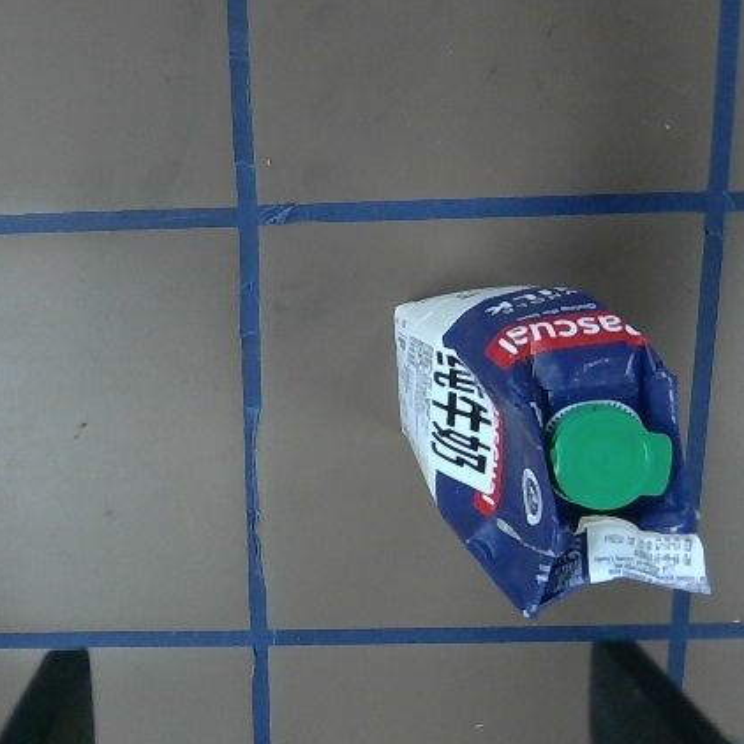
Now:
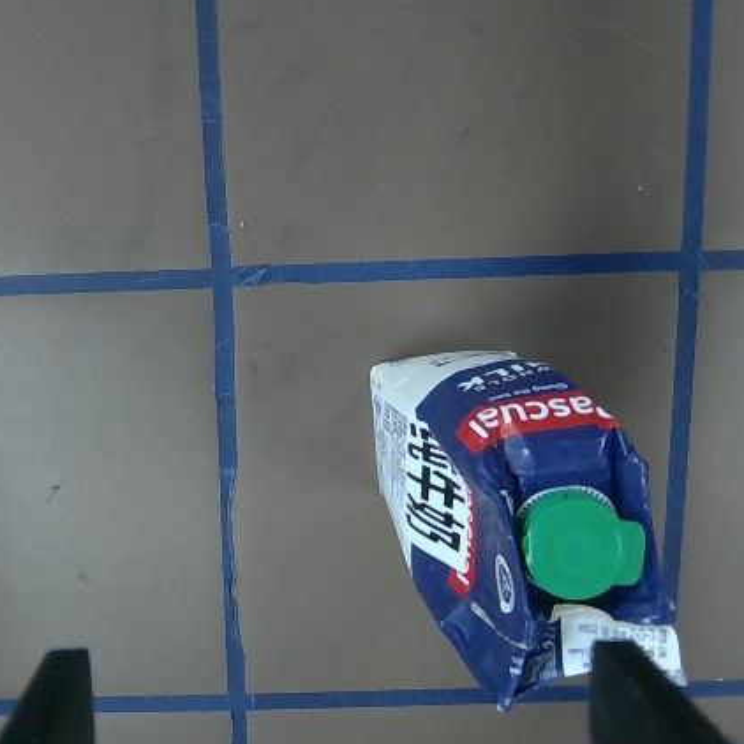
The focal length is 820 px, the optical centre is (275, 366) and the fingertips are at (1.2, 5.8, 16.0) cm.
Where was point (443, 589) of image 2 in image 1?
[469, 511]
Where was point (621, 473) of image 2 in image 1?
[649, 388]
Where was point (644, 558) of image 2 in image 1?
[671, 469]
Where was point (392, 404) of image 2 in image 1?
[418, 337]
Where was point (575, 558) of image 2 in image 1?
[603, 468]
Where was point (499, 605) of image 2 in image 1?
[526, 518]
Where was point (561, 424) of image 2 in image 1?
[590, 340]
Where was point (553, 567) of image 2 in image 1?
[581, 477]
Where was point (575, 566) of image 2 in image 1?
[603, 477]
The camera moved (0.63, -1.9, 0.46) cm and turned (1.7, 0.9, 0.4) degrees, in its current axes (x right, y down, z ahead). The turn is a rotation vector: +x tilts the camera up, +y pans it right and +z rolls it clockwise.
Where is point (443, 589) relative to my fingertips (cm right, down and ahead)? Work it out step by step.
In image 1: (469, 511)
Lens distortion: small
With the camera's turn undone = (469, 511) rotated by (-1.7, -0.9, -0.4) degrees = (458, 534)
Shift in y = 534 - 589 = -55 px
Pixels from centre = 534 - 366 = 168 px
Depth = (focal length × move down - pixels from centre × move ahead) / shift = (820 × (-1.9) - 168 × 0.46) / (-55) = (-1558 - 77.28) / (-55) = -1635.28 / (-55) = 29.7 cm
Right of the camera = (x - centre x) × depth / focal length = (443 - 275) × 29.7 / 820 = 6.1 cm
Down from the camera = (y - centre y) × depth / focal length = (589 - 366) × 29.7 / 820 = 8.1 cm
Offset = (right, down, depth) - fingertips = (6.1, 8.1, 29.7) - (1.2, 5.8, 16.0) = (4.9, 2.3, 13.7) cm
Is that point where the fingertips would close? no
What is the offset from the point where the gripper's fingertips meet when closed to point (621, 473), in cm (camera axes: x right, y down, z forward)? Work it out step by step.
In image 1: (649, 388)
Lens distortion: small
With the camera's turn undone = (649, 388) rotated by (-1.7, -0.9, -0.4) degrees = (634, 410)
Shift in y = 410 - 473 = -63 px
Pixels from centre = 410 - 366 = 44 px
Depth = (focal length × move down - pixels from centre × move ahead) / shift = (820 × (-1.9) - 44 × 0.46) / (-63) = (-1558 - 20.24) / (-63) = -1578.24 / (-63) = 25.1 cm
Right of the camera = (x - centre x) × depth / focal length = (621 - 275) × 25.1 / 820 = 10.6 cm
Down from the camera = (y - centre y) × depth / focal length = (473 - 366) × 25.1 / 820 = 3.3 cm
Offset = (right, down, depth) - fingertips = (10.6, 3.3, 25.1) - (1.2, 5.8, 16.0) = (9.4, -2.5, 9.1) cm
Is that point where the fingertips would close? no
